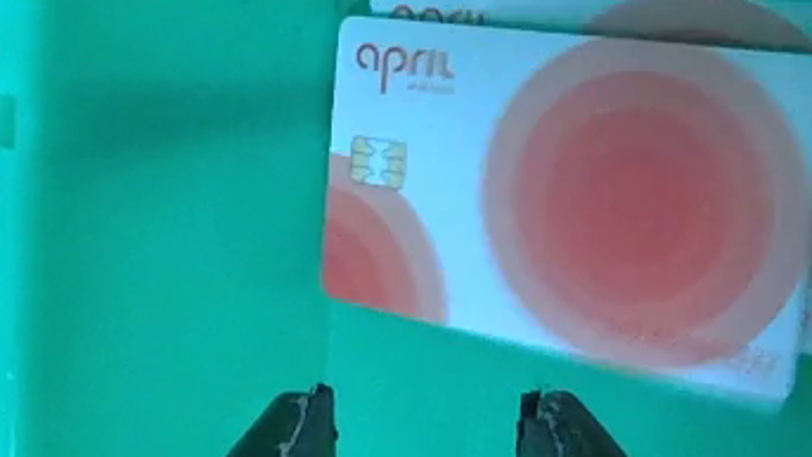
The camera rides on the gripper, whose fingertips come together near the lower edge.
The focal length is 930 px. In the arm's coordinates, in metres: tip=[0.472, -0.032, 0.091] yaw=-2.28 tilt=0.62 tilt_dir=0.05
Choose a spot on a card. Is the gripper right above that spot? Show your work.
Card: at (571, 195)
Where the gripper would land: (597, 312)
Error right in the picture: about -0.004 m
Error up in the picture: about 0.019 m
Picture right, in the arm's axes = (cos(yaw), sin(yaw)) = (cos(-2.28), sin(-2.28)) = (-0.651, -0.759)
Picture up, in the arm's axes = (-sin(yaw), cos(yaw)) = (0.759, -0.651)
Move = error right * picture right + error up * picture up = -0.004 * (-0.651, -0.759) + 0.019 * (0.759, -0.651) = (0.017, -0.009) m
Goal = tip + move = (0.472, -0.032) + (0.017, -0.009) = (0.489, -0.041) m
Length of the move = sqrt(0.017^2 + (-0.009)^2) = 0.019 m
Lined up (within 0.02 m)? 0.019 < 0.02, so yes
